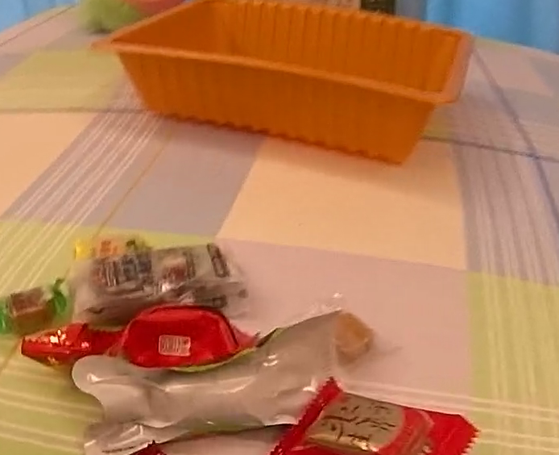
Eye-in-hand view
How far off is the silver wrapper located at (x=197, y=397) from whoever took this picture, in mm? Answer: 225
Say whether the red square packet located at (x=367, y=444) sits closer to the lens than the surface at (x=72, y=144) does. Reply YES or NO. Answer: YES
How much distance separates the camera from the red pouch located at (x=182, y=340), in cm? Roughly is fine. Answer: 25
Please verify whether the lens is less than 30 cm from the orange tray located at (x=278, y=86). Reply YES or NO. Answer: NO
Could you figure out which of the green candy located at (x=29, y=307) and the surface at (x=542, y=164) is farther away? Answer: surface at (x=542, y=164)
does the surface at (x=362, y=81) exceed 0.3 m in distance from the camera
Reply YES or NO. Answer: YES
